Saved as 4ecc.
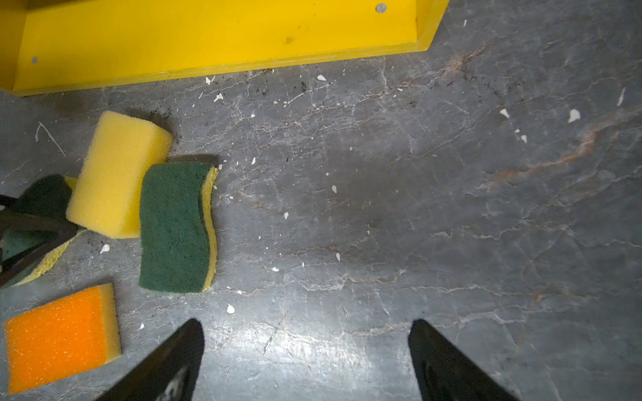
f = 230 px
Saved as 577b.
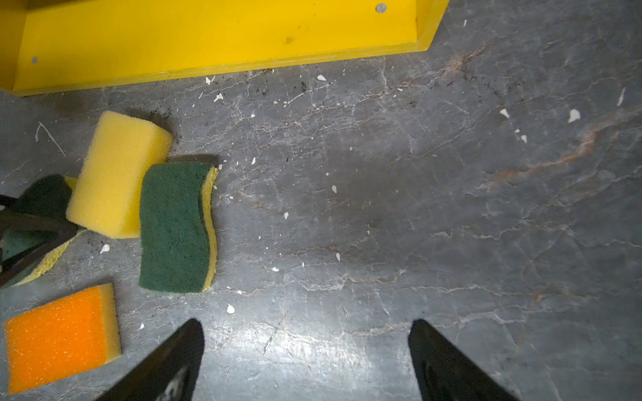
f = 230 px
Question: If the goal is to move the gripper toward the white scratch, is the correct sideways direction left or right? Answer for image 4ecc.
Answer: right

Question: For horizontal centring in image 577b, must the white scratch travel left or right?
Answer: left

